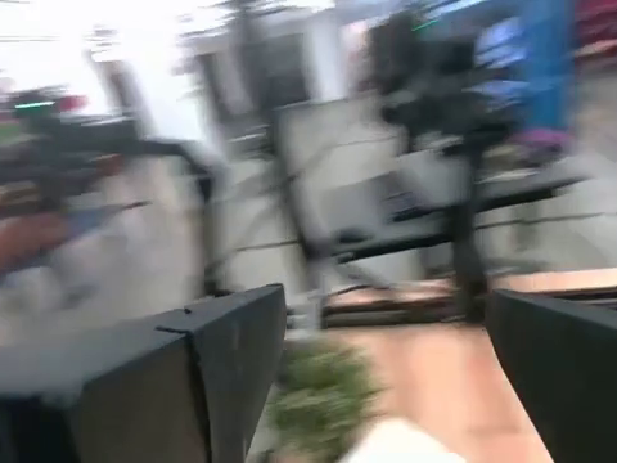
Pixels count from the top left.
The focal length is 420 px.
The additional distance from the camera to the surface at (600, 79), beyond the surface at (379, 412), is 4.1 m.
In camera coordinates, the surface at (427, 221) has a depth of 1.3 m.
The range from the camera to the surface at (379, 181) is 1.6 m.
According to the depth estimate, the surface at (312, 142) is 4.8 m from the camera.
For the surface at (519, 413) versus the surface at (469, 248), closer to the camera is the surface at (519, 413).
